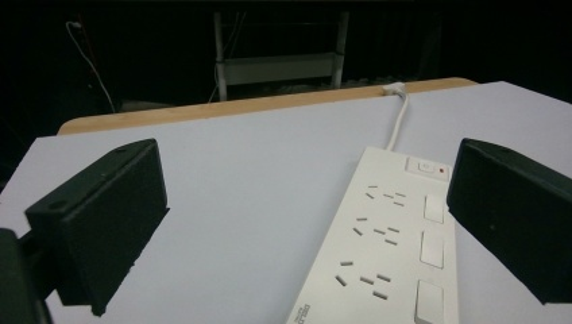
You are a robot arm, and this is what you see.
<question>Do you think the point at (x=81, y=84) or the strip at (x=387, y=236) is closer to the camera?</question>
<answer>the strip at (x=387, y=236)</answer>
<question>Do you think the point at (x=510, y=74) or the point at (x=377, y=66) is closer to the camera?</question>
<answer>the point at (x=510, y=74)</answer>
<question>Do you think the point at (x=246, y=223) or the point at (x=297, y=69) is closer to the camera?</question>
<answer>the point at (x=246, y=223)</answer>
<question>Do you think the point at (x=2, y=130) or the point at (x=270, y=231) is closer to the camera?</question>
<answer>the point at (x=270, y=231)</answer>
